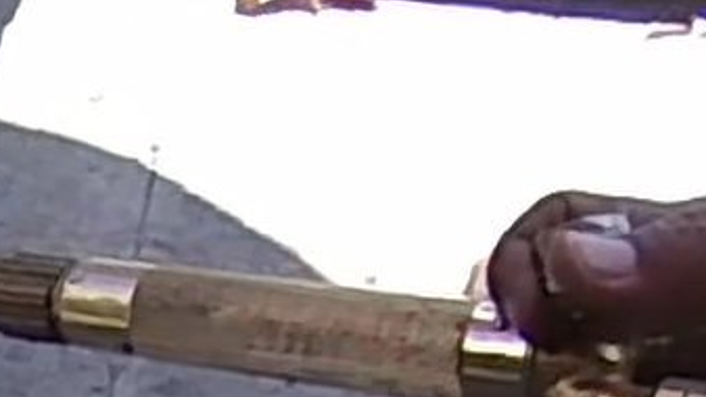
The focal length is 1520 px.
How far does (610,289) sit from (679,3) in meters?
0.909

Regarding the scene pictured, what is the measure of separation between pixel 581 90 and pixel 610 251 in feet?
3.044

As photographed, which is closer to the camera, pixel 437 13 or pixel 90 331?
pixel 90 331

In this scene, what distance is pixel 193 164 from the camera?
130.1cm

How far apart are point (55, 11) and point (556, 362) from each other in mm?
895

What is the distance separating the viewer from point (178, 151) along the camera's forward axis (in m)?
1.285

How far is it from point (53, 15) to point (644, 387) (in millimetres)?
911

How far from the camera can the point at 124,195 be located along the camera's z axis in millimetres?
996

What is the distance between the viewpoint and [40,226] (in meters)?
0.997

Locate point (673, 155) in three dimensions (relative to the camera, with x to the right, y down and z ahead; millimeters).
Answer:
(270, -36, 1269)

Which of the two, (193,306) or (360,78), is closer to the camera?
(193,306)

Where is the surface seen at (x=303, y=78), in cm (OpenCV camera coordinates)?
(-4.0, -9.9, 124.7)

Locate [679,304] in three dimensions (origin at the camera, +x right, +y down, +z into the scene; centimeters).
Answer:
(7.1, 2.3, 33.1)

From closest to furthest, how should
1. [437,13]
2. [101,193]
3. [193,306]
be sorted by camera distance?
[193,306], [101,193], [437,13]

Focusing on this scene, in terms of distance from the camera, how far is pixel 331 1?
1.176 meters

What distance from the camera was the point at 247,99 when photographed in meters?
1.254

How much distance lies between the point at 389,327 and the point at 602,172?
0.932 meters

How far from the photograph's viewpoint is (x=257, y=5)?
46.00 inches

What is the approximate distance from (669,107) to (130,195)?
0.482m

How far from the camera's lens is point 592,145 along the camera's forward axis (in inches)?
50.56

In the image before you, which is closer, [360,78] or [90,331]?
[90,331]

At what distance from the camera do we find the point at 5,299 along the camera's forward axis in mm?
444

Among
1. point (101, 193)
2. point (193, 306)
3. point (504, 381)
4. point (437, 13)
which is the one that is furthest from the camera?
point (437, 13)
